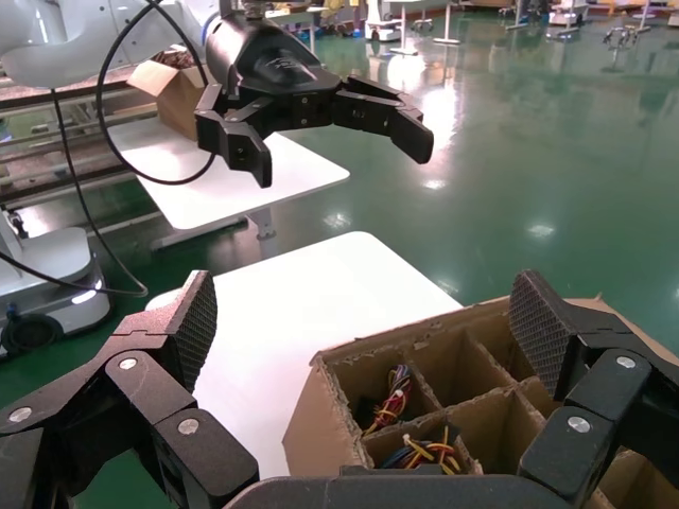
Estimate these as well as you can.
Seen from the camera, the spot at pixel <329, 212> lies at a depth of 8 feet.
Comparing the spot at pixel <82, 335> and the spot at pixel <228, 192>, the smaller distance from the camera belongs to the spot at pixel <228, 192>.
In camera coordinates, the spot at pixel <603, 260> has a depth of 7 feet.
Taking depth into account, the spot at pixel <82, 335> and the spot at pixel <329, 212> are 4 feet apart.
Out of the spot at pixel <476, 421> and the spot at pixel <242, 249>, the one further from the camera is the spot at pixel <242, 249>.
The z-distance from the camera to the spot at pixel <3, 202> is 6 feet.
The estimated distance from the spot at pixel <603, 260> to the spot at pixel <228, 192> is 5 feet.
